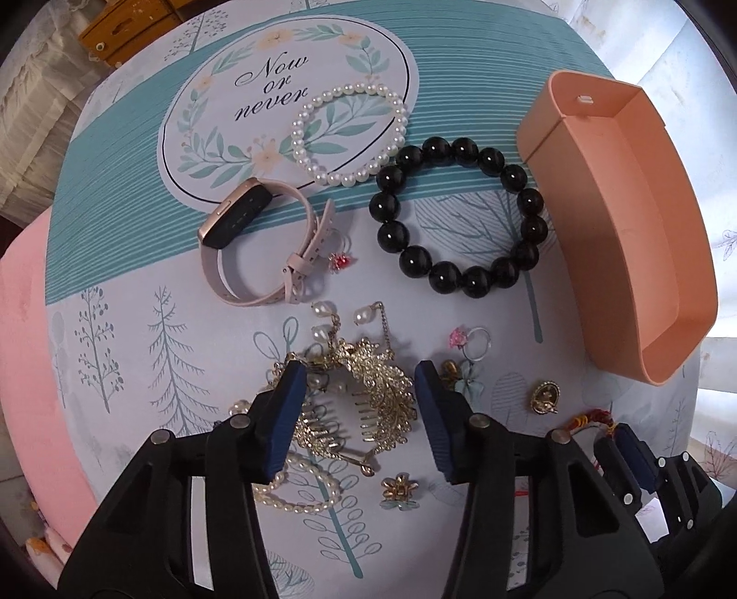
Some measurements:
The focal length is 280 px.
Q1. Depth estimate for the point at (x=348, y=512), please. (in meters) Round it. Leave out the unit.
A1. 0.13

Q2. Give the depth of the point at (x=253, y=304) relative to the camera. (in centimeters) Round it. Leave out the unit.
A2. 14

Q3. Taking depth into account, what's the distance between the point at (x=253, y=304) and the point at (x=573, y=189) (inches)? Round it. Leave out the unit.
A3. 7

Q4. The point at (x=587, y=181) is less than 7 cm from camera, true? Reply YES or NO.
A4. NO

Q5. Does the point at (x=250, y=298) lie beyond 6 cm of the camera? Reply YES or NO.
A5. YES

